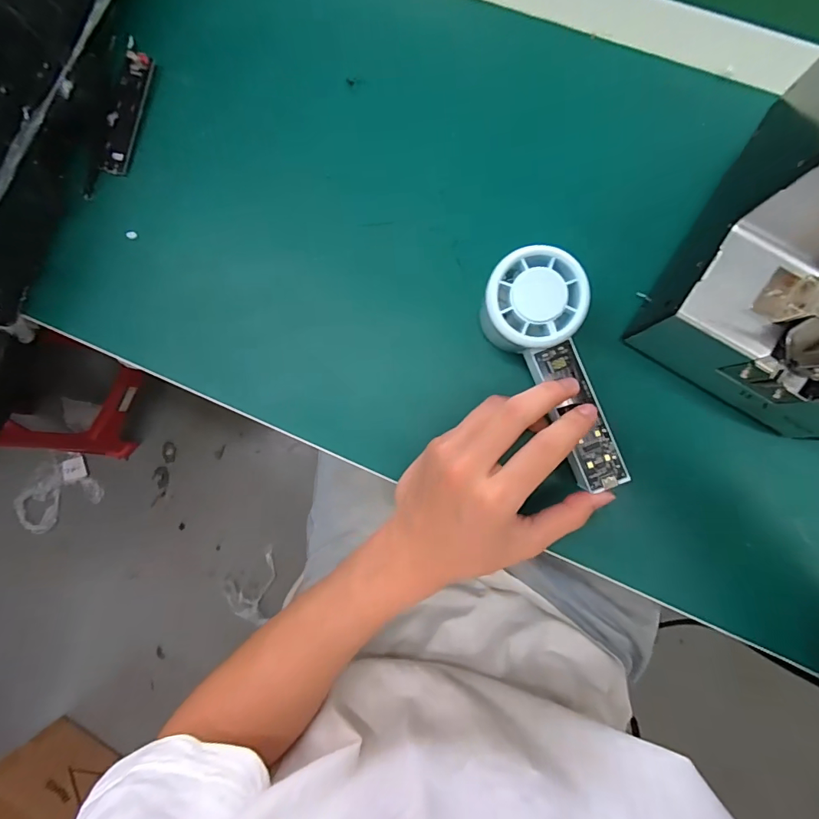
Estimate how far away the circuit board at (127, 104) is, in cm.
34.4
